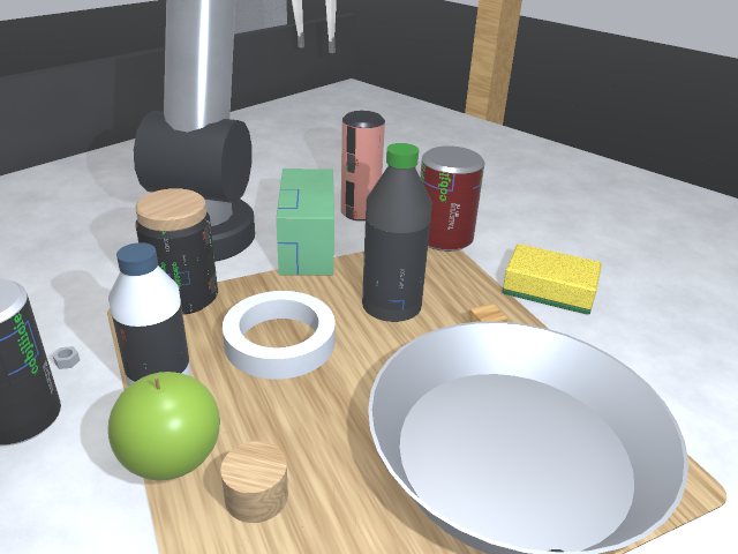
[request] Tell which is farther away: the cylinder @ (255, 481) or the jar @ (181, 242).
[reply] jar
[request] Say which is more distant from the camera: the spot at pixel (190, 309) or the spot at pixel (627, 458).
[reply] spot at pixel (190, 309)
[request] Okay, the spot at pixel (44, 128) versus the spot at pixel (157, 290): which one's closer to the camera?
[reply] spot at pixel (157, 290)
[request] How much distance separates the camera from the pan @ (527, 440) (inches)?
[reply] 21.0
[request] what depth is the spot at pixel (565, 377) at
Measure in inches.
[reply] 23.0
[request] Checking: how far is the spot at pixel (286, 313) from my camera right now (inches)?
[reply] 26.0
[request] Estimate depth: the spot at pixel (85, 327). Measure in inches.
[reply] 25.3
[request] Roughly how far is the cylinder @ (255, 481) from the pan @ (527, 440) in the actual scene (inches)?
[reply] 8.9
